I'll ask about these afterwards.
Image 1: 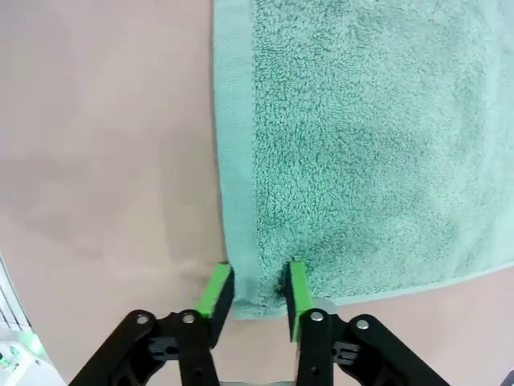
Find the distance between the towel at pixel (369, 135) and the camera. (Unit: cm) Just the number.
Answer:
13.4
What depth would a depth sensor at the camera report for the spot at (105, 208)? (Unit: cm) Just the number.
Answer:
13.3
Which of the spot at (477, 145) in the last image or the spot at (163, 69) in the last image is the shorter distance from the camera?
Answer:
spot at (163, 69) in the last image
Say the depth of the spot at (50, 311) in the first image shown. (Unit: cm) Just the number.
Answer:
14.9
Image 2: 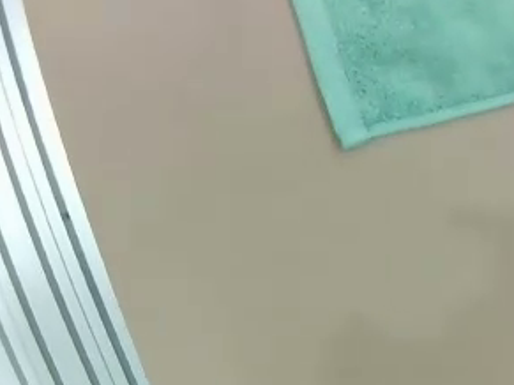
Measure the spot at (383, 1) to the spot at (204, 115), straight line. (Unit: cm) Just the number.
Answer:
12.9
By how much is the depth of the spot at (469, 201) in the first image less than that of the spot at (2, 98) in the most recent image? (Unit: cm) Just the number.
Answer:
34.4
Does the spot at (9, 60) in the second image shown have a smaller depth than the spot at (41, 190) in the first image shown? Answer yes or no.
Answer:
no
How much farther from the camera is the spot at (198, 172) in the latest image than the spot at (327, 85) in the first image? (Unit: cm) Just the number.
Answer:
25.0
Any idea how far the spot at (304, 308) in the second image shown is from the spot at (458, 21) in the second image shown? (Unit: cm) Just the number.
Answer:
20.2
